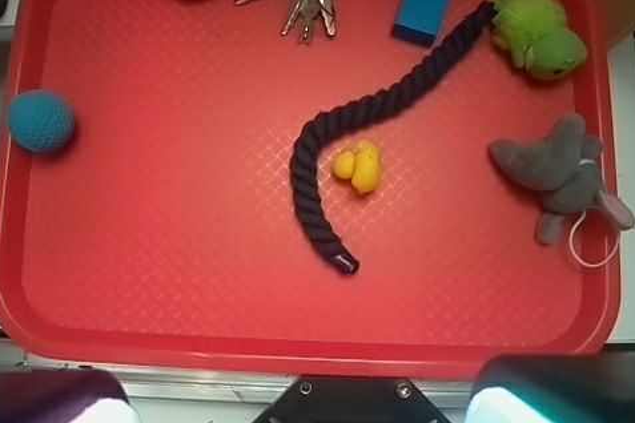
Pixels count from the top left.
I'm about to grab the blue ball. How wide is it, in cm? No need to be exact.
4
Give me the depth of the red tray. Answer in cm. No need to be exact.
29
